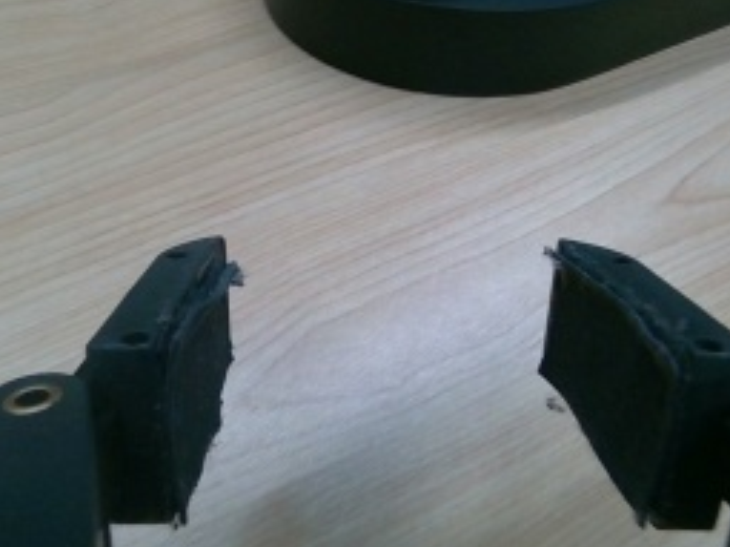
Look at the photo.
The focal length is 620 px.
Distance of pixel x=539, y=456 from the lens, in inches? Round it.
5
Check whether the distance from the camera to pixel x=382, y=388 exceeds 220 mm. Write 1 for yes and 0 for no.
0
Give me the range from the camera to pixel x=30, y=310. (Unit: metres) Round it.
0.15
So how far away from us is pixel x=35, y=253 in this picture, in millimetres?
155
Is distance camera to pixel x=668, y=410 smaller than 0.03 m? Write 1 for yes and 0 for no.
0
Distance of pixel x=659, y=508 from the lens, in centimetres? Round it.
8
